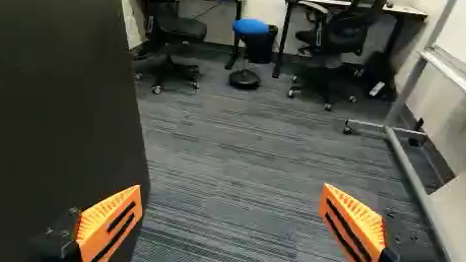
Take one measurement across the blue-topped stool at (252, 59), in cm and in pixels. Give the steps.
Actual size ≈ 60.8 cm
Edges: (251, 88), (255, 19)
Apparent size = √((255 − 251)² + (88 − 19)²) = 69 px
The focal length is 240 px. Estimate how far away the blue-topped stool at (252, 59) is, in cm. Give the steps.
Distance = focal length × actual size / apparent size = 240 × 60.8 / 69 = 211.5 cm
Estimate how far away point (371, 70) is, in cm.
259.3
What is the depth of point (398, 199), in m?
1.384
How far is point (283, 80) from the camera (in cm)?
262.6
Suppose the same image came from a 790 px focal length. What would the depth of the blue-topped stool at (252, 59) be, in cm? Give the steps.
Distance = focal length × actual size / apparent size = 790 × 60.8 / 69 = 696.1 cm
